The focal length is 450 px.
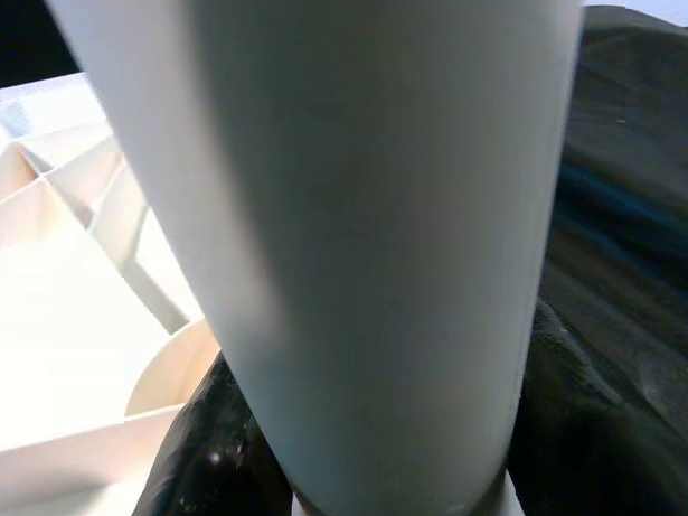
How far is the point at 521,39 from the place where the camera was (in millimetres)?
42

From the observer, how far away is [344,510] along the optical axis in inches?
2.41

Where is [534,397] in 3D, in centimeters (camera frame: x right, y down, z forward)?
(2.6, 1.9, 6.1)

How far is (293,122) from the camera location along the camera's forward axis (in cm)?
4.1

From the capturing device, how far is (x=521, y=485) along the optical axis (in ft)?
0.21

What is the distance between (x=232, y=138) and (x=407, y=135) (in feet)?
0.06

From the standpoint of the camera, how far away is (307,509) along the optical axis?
0.07 m

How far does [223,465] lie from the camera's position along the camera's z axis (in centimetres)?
5.8

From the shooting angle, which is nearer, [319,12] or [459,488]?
[319,12]

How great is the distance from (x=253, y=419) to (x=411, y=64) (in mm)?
49

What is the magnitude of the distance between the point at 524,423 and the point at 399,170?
0.04m

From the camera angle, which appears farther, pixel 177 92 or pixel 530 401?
pixel 530 401

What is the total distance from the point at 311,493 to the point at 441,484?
0.02 m

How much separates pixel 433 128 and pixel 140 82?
28mm

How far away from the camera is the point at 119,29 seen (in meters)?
0.04

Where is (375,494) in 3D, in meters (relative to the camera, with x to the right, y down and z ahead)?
(0.004, 0.030, 0.058)

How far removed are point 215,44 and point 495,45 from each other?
0.03 metres

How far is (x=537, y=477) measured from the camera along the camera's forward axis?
0.203ft

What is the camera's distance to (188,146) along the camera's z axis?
4.4 cm

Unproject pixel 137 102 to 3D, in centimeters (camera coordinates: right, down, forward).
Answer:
(-2.0, -1.5, 4.3)

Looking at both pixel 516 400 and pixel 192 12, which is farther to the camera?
pixel 516 400
